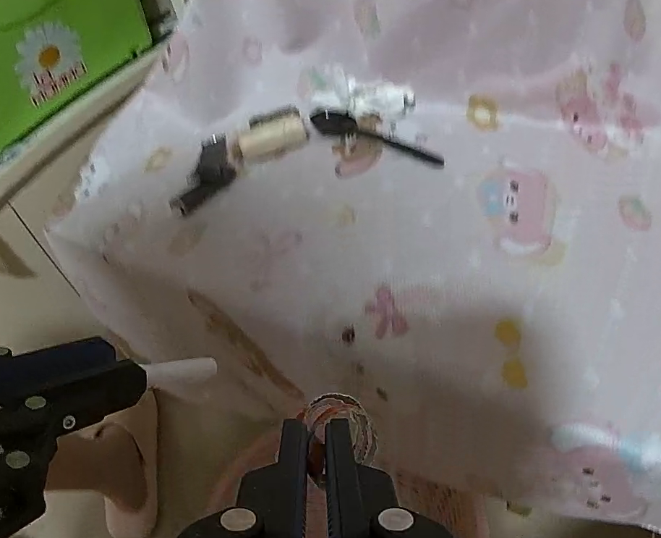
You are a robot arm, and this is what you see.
Depth-wise, pixel (275, 55) exceeds pixel (482, 440) by 0.179 m.
Of pixel (228, 139) and pixel (187, 408), the one nearer the lens is pixel (228, 139).
Straight-line distance, pixel (482, 440) to pixel (160, 177): 0.298 m.
Of the two, pixel (640, 213) and pixel (168, 177), the one nearest the camera is pixel (640, 213).
The z-distance from the camera to pixel (160, 177) is 0.334 m.
A string stretched from pixel (640, 213) to pixel (228, 139) would measure 0.306 m.
The real-world distance between pixel (187, 408) and pixel (275, 55) is approximately 0.550 m.
